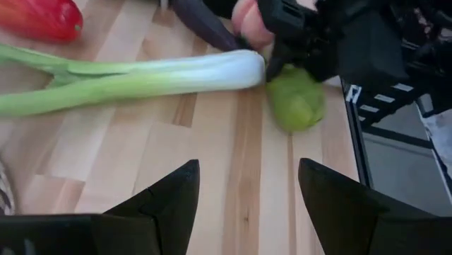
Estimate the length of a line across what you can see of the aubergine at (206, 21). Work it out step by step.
Physical size ≈ 3.9 cm
Endpoints: (195, 33), (214, 15)
Apparent size = sqrt((214 - 195)^2 + (33 - 15)^2) = 26 px
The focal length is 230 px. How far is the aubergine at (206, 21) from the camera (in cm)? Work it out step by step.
Depth = focal length * physical size / apparent size = 230 * 3.9 / 26 = 34.5 cm
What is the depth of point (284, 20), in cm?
21.1
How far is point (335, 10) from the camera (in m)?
0.224
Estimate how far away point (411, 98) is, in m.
0.488
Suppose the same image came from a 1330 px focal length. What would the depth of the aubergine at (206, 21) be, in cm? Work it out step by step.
Depth = focal length * physical size / apparent size = 1330 * 3.9 / 26 = 199.5 cm
